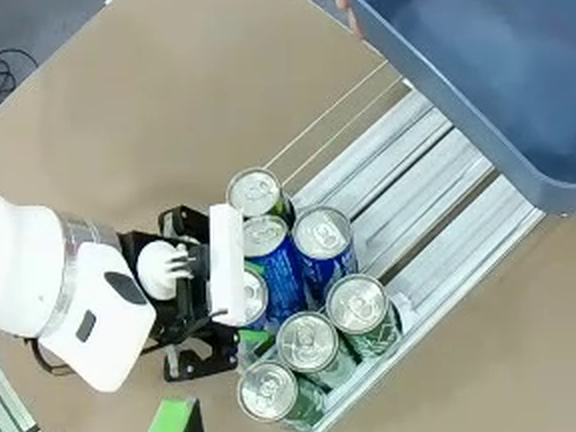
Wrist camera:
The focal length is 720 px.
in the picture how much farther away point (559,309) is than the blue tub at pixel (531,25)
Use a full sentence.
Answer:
The front-to-back separation from the blue tub at pixel (531,25) back to point (559,309) is 106 mm.
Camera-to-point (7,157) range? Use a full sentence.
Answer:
Point (7,157) appears at a camera distance of 936 mm.
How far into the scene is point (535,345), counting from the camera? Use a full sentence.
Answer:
By my estimate, point (535,345) is 679 mm from the camera.
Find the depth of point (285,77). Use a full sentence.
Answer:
The estimated depth of point (285,77) from the camera is 867 mm.
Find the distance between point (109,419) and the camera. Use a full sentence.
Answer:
The camera depth at point (109,419) is 768 mm.
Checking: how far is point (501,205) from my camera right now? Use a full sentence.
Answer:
The photo places point (501,205) at a depth of 733 mm.
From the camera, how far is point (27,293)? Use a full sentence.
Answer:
The range from the camera to point (27,293) is 427 mm.
